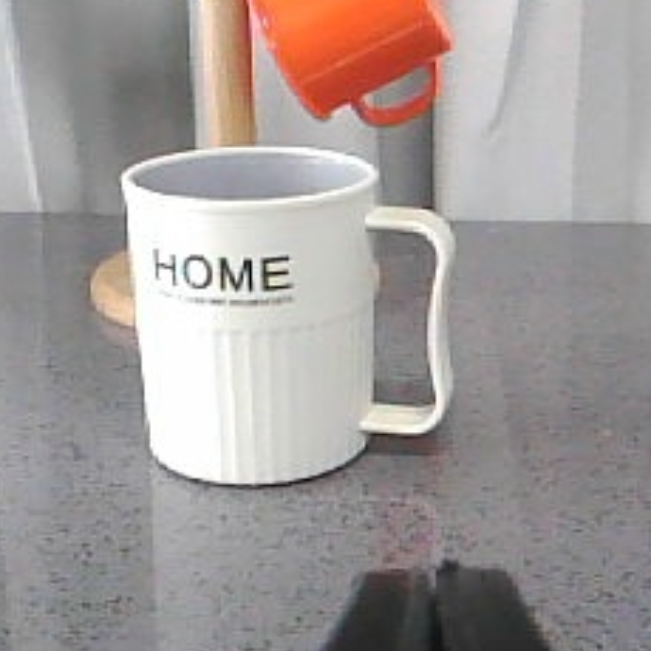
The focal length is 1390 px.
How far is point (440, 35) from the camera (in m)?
0.588
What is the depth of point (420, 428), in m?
0.463
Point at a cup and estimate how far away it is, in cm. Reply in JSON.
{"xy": [258, 318], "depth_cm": 42.8}
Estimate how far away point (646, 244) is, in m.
0.716
